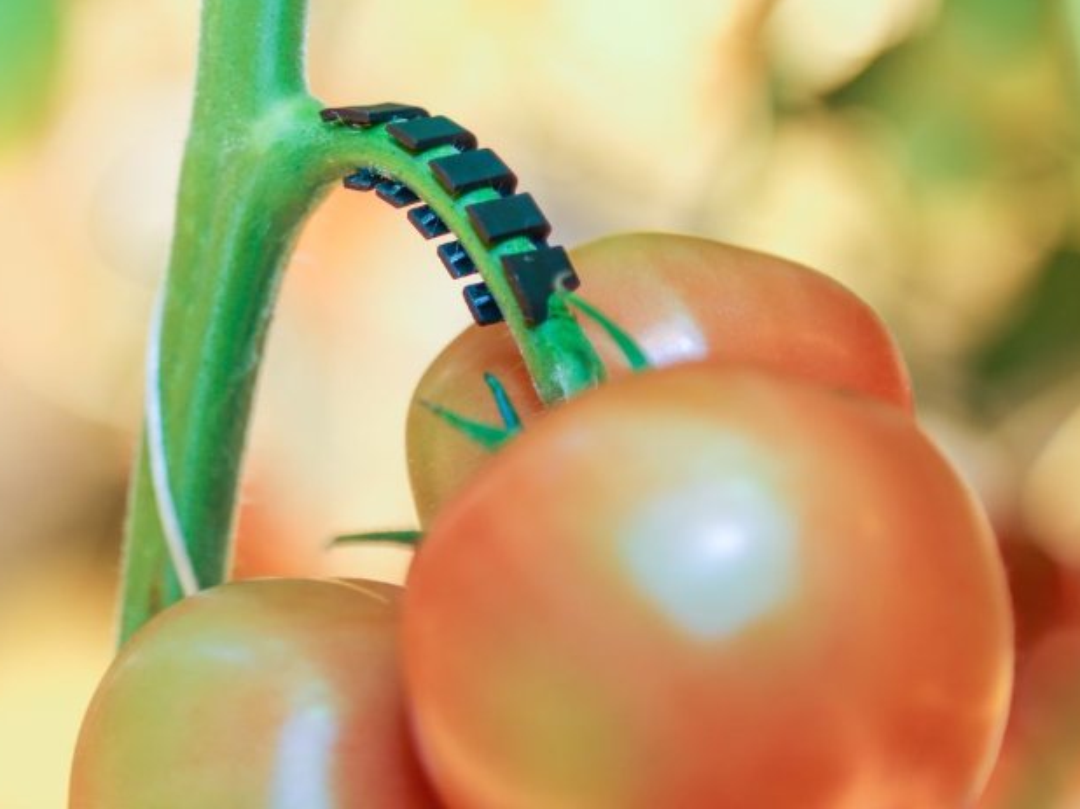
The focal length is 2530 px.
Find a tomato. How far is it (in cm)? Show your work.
Pixel: (668, 329)
Edges: (416, 395), (857, 297)
Apparent span = sqrt((857 - 416)^2 + (395 - 297)^2) = 452 px
Real span: about 5.4 cm
Distance from the camera = focal length * real span / apparent span = 2530 * 5.4 / 452 = 30.2 cm
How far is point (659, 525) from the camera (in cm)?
24.8
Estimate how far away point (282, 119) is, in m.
0.325
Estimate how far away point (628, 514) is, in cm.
24.9
